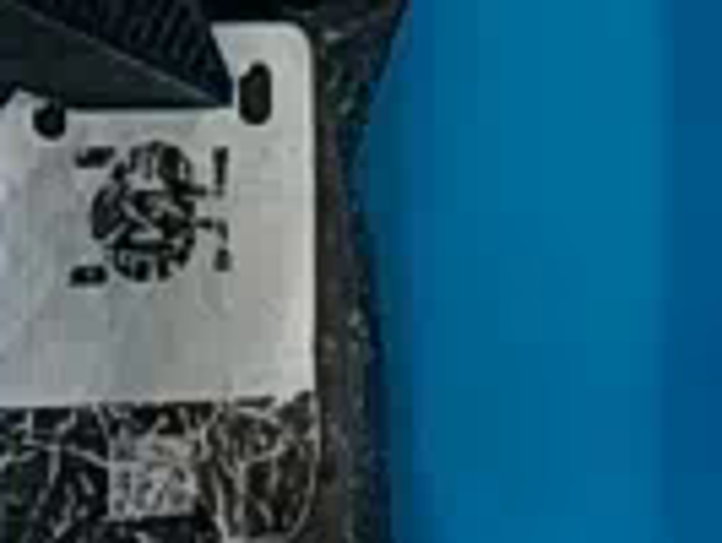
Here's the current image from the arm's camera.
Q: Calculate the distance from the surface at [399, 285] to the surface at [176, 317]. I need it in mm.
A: The vector from the surface at [399, 285] to the surface at [176, 317] has a length of 62 mm.
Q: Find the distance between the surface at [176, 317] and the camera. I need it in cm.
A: From the lens, the surface at [176, 317] is about 21.3 cm away.
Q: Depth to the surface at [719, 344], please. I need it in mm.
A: The surface at [719, 344] has a depth from the camera of 265 mm.
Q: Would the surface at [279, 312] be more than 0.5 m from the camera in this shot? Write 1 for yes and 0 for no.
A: 0
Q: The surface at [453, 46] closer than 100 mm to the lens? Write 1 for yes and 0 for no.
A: 0
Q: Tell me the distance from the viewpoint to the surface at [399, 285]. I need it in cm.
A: In this image, the depth of the surface at [399, 285] is roughly 26.1 cm.
